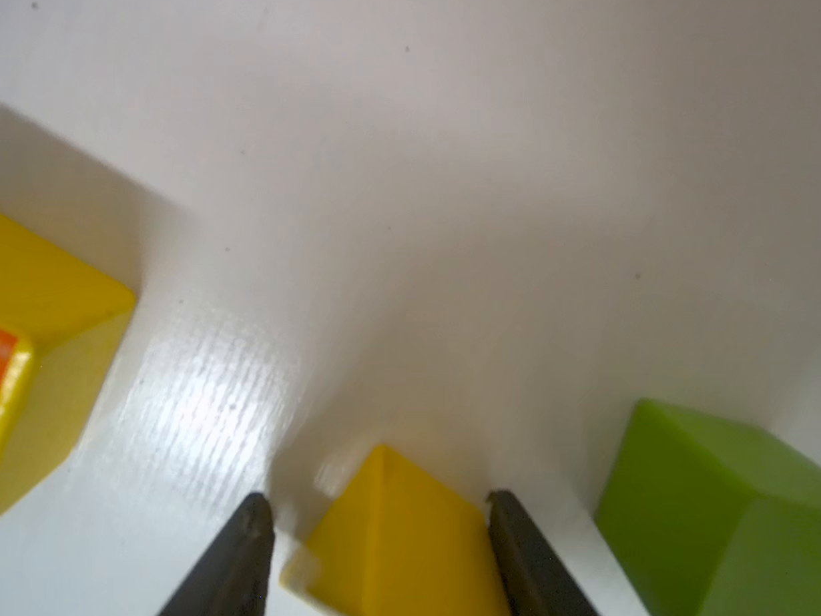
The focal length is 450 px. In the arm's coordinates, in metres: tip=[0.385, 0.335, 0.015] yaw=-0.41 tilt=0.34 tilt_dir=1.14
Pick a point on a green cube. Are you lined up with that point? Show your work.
Green cube: at (748, 538)
Where the gripper would land: (373, 501)
Offset right in the picture: about 0.059 m
Offset up in the picture: about 0.013 m (as if seen from straight overhead; perspective puts the point's pixel below the landing spot)
Picture right, in the arm's axes = (cos(yaw), sin(yaw)) = (cos(-0.41), sin(-0.41)) = (0.917, -0.399)
Picture up, in the arm's axes = (-sin(yaw), cos(yaw)) = (0.399, 0.917)
Move = offset right * picture right + offset up * picture up = 0.059 * (0.917, -0.399) + 0.013 * (0.399, 0.917) = (0.059, -0.012) m
Target = tip + move = (0.385, 0.335) + (0.059, -0.012) = (0.444, 0.323) m
Length of the move = sqrt(0.059^2 + (-0.012)^2) = 0.060 m
Lined up (within 0.02 m)? 0.060 >= 0.02, so no
